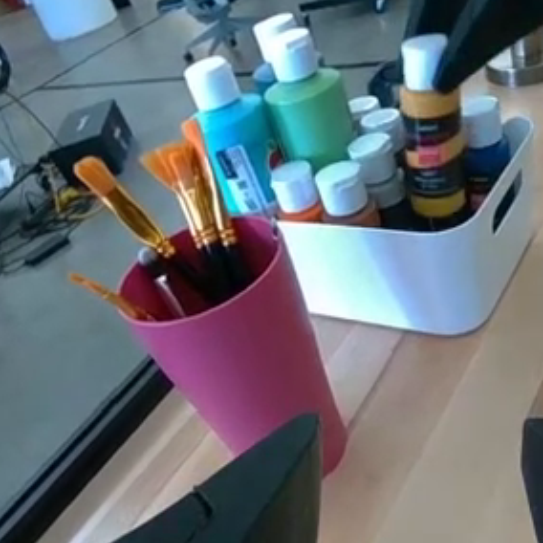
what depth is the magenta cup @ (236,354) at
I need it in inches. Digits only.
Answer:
10.1
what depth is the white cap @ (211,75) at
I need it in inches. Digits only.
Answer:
13.4
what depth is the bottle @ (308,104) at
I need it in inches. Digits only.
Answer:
13.4
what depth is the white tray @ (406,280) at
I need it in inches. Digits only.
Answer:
13.2
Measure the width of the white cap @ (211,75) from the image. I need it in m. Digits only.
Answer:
0.027
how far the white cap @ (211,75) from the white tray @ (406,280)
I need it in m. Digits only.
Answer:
0.156
